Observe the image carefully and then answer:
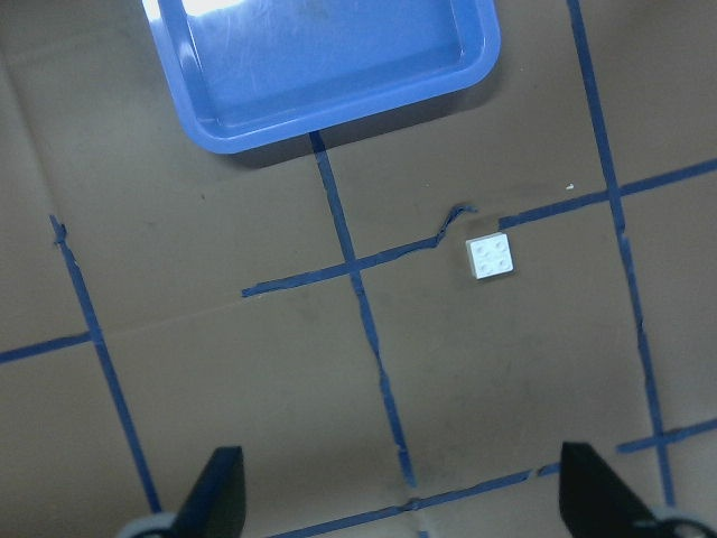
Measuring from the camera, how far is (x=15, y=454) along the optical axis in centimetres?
49.1

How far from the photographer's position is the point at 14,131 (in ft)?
1.479

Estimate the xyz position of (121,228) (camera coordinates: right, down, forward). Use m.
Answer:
(-0.212, -0.036, 0.462)

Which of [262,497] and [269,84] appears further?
[262,497]

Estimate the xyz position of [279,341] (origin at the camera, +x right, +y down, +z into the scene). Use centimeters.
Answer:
(-7.4, 6.6, 47.6)

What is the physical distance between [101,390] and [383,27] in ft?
1.348

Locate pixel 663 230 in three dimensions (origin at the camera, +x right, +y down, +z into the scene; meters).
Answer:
(0.269, -0.034, 0.461)

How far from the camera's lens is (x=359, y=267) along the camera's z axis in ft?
1.528

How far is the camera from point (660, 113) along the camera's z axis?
17.60 inches

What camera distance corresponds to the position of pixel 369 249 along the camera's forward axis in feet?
1.520

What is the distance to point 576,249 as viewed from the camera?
1.521 feet

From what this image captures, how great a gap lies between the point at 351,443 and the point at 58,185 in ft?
1.151

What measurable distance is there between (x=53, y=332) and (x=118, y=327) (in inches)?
2.38

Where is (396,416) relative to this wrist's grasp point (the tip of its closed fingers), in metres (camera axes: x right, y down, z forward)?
(0.021, 0.080, 0.326)

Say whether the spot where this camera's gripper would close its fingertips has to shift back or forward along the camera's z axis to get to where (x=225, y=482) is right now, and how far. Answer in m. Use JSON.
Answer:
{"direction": "back", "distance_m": 0.033}

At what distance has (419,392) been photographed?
483 mm

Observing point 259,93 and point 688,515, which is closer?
point 259,93

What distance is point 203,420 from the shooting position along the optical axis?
0.487m

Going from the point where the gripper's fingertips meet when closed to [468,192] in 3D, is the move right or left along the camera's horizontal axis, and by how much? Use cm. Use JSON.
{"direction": "right", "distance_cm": 8.3}

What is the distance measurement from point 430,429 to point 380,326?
0.361 ft

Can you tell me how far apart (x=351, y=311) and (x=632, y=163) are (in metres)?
0.278

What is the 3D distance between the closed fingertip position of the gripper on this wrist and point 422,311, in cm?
31.5

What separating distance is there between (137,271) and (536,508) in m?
0.434

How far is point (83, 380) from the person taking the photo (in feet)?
1.578
